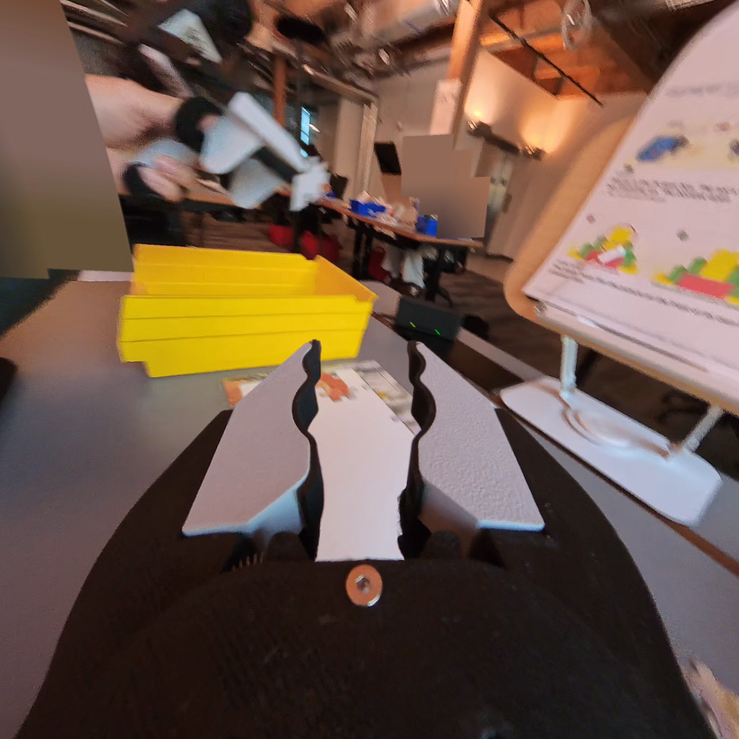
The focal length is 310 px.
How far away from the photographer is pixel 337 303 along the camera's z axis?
403 millimetres

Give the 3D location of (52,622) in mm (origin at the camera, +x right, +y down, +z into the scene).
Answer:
(-168, 134, 164)

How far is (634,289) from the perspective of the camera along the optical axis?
12.22 inches

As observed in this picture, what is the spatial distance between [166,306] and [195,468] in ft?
0.981

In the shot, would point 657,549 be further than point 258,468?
Yes

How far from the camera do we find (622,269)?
32.1cm

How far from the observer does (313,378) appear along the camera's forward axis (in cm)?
12.9

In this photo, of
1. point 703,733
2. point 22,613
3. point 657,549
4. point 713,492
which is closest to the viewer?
point 703,733

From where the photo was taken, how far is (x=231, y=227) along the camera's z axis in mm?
4891

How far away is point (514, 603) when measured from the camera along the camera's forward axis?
0.157 ft

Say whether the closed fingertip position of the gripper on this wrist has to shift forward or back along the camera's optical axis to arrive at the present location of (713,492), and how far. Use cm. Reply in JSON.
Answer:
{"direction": "forward", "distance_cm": 19.1}

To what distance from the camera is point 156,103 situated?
0.754 feet

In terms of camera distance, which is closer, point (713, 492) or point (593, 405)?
point (713, 492)

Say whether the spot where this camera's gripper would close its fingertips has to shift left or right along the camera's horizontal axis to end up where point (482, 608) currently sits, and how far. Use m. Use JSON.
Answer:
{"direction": "right", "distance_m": 0.019}

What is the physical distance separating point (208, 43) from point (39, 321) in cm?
39.8

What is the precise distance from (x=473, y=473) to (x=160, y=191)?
12.99 inches

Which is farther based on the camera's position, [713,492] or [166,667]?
[713,492]

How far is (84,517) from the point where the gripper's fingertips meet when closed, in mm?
232

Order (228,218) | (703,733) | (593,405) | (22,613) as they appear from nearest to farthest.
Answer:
(703,733) → (22,613) → (593,405) → (228,218)

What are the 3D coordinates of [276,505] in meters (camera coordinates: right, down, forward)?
(-0.020, 0.029, 0.066)

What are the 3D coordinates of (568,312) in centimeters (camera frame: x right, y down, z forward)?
(22.2, -6.3, 34.6)

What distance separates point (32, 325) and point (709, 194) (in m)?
0.763

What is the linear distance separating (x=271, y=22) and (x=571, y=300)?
7350 millimetres

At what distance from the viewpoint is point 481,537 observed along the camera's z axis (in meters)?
0.063

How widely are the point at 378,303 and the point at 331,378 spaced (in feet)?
1.199

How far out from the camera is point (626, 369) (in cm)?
264.5

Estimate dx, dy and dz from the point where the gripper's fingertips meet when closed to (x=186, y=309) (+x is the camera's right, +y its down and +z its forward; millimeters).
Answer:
(-189, -49, 168)
